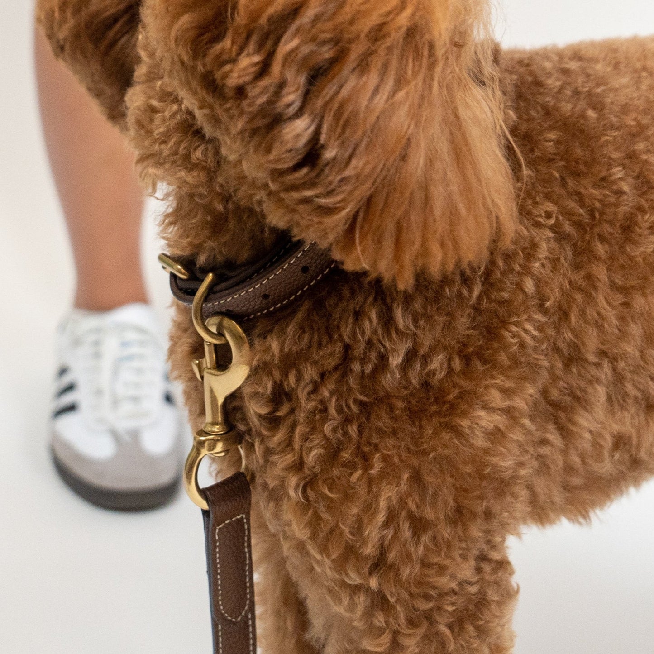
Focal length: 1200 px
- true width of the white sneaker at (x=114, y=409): 9.6 cm
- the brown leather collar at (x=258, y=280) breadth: 2.5 cm
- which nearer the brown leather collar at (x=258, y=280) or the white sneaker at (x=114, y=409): The brown leather collar
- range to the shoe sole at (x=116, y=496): 90.9 cm
